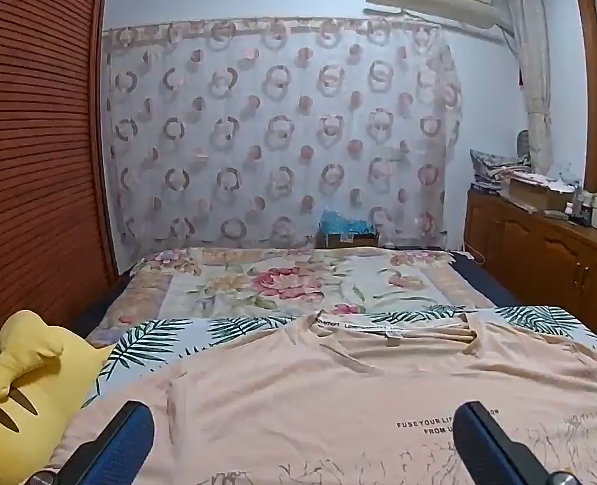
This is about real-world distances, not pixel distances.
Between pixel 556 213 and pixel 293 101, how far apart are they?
1615mm

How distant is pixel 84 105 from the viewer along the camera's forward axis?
104.6 cm

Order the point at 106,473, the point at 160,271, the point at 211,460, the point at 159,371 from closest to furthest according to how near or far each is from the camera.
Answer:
1. the point at 106,473
2. the point at 211,460
3. the point at 159,371
4. the point at 160,271

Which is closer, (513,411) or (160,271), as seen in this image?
(513,411)

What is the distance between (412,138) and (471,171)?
50.5 centimetres

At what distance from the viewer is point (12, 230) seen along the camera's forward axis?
683 mm

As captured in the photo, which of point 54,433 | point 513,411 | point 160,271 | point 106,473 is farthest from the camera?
point 160,271

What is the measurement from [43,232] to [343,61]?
6.163 feet

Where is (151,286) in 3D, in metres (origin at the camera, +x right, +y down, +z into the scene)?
(-0.511, 0.137, 1.165)

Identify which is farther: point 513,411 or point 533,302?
point 533,302

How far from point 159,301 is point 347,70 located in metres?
1.753

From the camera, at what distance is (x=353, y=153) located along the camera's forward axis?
2186 mm

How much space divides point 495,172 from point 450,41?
0.952m

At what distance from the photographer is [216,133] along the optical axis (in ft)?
6.862

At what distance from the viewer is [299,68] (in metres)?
2.015

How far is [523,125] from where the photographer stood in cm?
214.7

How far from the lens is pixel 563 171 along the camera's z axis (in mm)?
1747

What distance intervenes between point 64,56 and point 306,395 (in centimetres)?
120.1

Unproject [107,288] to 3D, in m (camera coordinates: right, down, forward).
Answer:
(-0.729, 0.151, 1.223)

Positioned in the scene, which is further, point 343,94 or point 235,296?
point 343,94

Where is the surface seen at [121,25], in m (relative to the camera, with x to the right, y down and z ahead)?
(-1.120, -1.476, 1.811)

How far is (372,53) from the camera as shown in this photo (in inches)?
78.96

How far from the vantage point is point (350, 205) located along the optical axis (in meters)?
2.269
